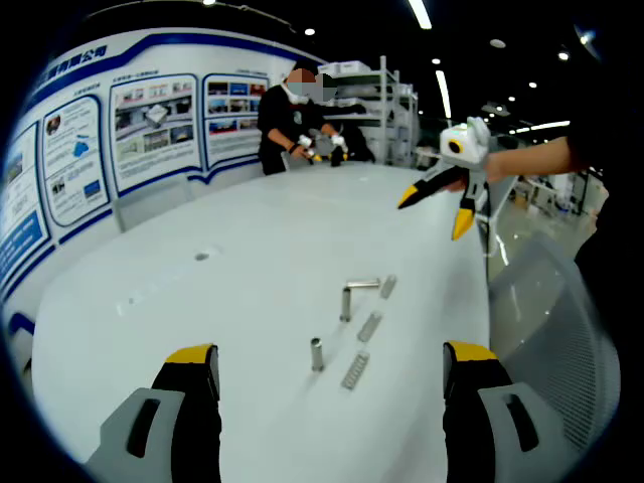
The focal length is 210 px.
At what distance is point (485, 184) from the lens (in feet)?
0.82

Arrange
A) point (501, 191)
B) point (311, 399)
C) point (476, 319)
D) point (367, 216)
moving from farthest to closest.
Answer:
point (501, 191) → point (367, 216) → point (476, 319) → point (311, 399)

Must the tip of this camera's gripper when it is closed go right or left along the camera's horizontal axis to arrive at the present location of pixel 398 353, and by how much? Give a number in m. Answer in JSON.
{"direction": "right", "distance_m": 0.091}

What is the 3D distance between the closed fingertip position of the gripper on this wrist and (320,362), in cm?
12.9

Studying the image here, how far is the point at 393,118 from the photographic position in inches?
95.01

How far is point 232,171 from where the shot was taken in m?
2.21

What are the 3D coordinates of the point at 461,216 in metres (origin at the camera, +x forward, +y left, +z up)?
(0.237, -0.174, 0.039)

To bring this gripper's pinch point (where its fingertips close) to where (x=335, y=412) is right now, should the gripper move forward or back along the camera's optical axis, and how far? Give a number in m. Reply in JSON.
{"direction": "forward", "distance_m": 0.066}

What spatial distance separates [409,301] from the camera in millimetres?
331

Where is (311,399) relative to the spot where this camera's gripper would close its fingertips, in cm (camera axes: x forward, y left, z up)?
(7.9, 2.2, -11.4)

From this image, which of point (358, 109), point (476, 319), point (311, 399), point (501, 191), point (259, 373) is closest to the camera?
point (311, 399)

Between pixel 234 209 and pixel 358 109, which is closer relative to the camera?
pixel 234 209

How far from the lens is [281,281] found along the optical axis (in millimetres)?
383

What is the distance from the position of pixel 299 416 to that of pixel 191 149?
2315 mm

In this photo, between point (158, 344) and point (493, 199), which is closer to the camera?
point (158, 344)

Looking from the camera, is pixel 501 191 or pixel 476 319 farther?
pixel 501 191

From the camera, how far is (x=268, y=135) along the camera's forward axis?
4.364 feet

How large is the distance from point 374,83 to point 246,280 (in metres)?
2.87

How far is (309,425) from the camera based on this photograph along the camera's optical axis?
0.548 ft

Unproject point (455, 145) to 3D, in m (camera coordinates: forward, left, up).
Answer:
(0.256, -0.195, 0.154)

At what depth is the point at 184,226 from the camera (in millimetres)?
620

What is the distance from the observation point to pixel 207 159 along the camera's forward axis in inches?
74.04

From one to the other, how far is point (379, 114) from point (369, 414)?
2.73 metres

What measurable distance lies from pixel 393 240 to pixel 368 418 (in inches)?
16.22

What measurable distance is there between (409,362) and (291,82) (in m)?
1.54

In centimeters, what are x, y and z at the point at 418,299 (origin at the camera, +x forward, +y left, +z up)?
(33.3, -15.4, -8.9)

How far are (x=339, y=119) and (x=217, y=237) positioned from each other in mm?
2257
